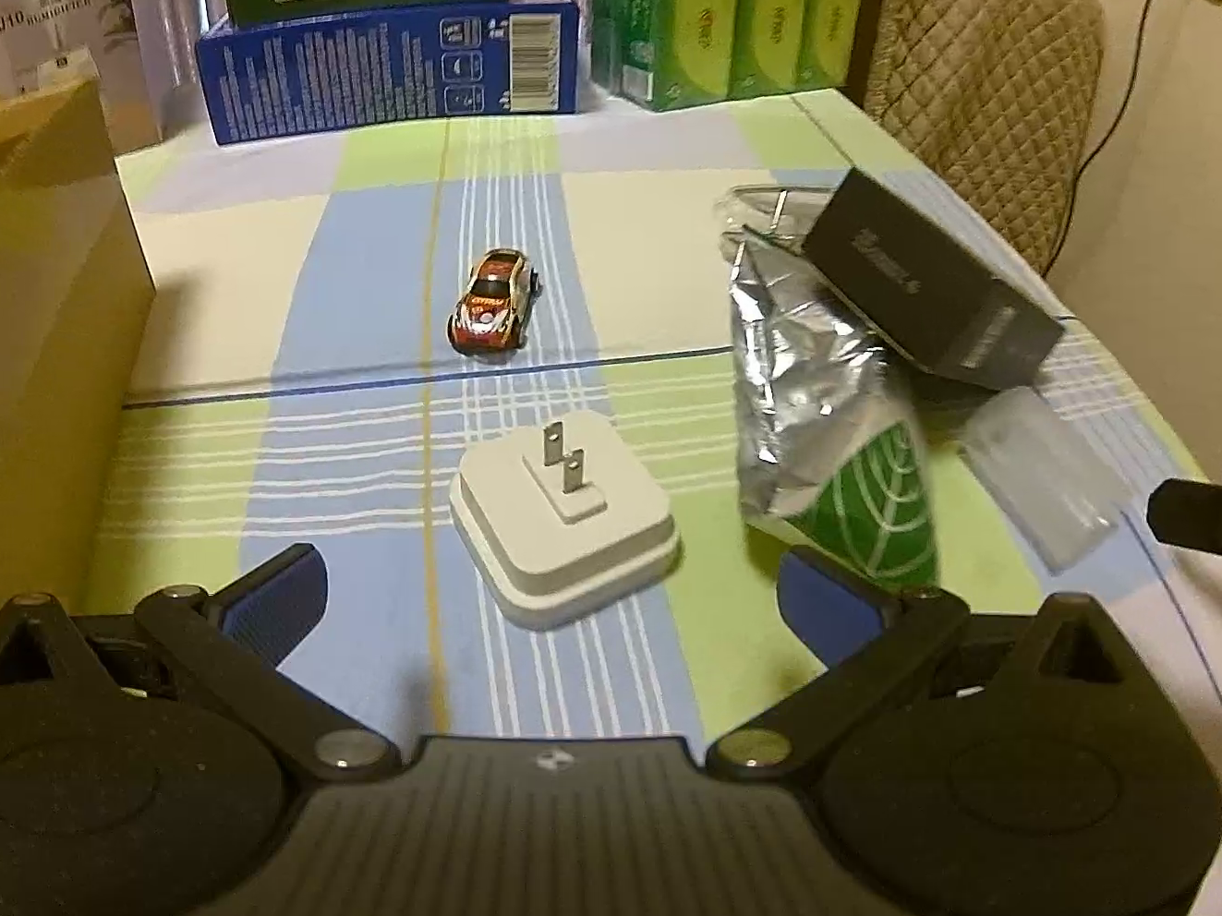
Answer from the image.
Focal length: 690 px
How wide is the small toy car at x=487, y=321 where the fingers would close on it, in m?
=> 0.030 meters
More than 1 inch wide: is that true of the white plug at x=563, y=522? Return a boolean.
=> true
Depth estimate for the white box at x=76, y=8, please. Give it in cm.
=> 36.5 centimeters
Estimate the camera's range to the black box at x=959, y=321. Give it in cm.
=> 20.9 centimeters
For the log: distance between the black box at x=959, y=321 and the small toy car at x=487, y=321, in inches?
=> 7.5 inches
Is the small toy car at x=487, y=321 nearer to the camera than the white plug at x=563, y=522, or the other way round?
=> the white plug
